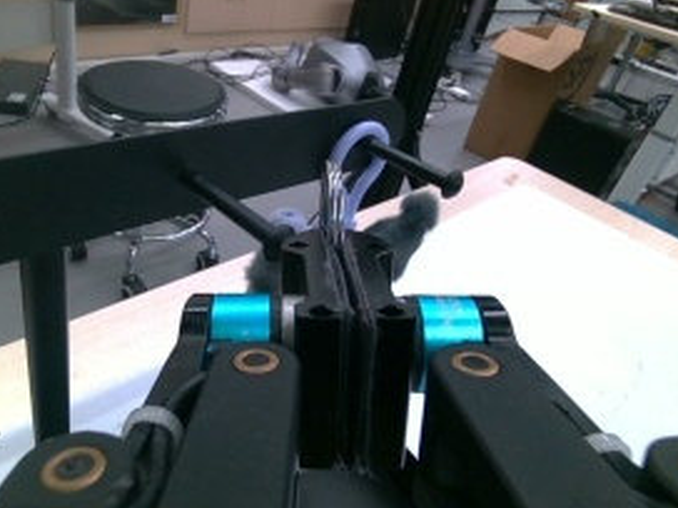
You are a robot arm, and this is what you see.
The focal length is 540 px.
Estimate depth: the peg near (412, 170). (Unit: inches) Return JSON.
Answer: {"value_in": 6.6}
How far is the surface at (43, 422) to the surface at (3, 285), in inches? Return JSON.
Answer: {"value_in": 48.7}
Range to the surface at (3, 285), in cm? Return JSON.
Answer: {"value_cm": 119.0}
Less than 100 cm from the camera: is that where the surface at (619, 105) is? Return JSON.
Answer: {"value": false}
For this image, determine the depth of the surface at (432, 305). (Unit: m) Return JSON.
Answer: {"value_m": 0.089}
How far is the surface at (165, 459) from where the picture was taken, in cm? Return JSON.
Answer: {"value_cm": 6.0}
